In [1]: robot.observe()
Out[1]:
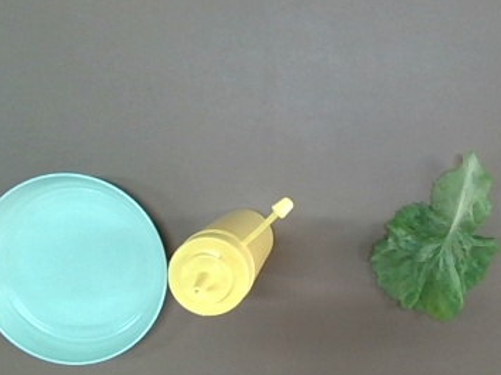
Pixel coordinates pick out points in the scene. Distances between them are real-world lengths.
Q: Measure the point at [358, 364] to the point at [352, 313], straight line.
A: Approximately 57 mm
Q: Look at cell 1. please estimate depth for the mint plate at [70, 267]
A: Approximately 601 mm
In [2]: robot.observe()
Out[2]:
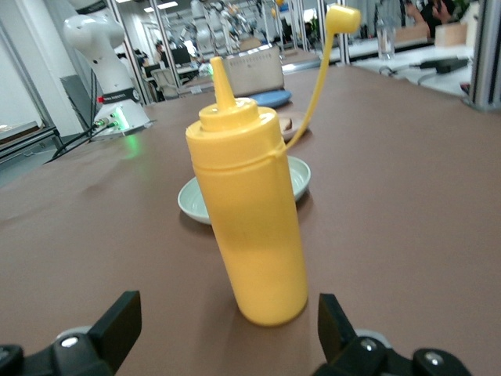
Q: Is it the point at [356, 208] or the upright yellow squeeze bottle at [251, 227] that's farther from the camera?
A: The point at [356, 208]
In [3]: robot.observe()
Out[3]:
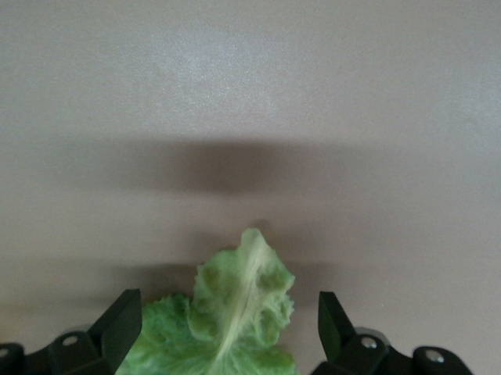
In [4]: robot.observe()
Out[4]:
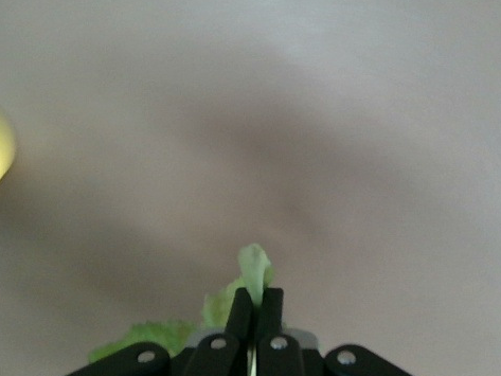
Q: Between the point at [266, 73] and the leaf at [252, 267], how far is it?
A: Approximately 144 mm
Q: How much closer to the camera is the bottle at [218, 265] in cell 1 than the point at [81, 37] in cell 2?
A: 554 mm
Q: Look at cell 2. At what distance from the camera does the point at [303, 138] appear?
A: Approximately 654 mm
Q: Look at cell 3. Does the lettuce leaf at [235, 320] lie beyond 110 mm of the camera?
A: Yes
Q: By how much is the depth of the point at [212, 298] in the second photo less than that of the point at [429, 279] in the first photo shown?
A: 256 mm
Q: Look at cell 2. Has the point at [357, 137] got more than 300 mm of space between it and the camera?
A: Yes
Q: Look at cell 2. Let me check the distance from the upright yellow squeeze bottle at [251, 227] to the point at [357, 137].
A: Approximately 467 mm
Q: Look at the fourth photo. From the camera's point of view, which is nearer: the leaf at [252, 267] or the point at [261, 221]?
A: The leaf at [252, 267]
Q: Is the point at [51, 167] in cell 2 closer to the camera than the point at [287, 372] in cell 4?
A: No
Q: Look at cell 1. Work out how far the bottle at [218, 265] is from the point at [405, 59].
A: Approximately 291 mm
